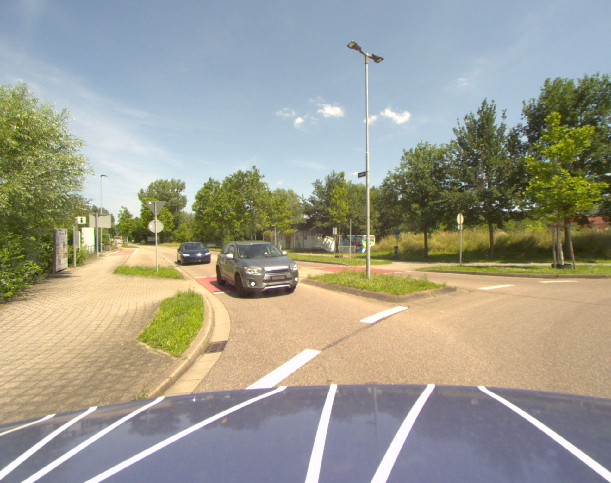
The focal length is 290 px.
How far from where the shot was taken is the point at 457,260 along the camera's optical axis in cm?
2310

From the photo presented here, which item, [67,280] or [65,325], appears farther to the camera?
[67,280]

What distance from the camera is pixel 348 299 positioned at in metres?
8.25

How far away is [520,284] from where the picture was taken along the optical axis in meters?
10.1

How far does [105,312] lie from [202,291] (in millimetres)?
3522

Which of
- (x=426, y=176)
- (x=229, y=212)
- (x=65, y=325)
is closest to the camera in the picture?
(x=65, y=325)

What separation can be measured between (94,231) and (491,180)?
1494 inches

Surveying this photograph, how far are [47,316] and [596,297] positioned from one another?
13.7 meters

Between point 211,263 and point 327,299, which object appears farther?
point 211,263

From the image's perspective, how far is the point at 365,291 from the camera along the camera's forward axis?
26.9 feet

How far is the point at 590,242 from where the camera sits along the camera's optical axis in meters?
20.4

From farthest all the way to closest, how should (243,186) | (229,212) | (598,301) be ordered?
(229,212) → (243,186) → (598,301)

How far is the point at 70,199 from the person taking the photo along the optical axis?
11586 mm

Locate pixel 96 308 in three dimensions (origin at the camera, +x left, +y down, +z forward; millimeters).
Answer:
(5147, 1664, 7789)

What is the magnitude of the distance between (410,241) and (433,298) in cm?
2419

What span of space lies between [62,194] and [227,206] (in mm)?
39879

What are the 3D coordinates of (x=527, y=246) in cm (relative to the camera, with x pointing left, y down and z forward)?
(-1903, 38, 2271)

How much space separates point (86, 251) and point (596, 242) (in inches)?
1413

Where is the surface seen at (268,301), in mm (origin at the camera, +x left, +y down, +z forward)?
(1001, 1743, 8528)

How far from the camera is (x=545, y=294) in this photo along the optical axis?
25.7 ft

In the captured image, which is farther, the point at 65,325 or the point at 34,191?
the point at 34,191

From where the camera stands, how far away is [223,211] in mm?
53096

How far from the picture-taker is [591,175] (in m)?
17.7
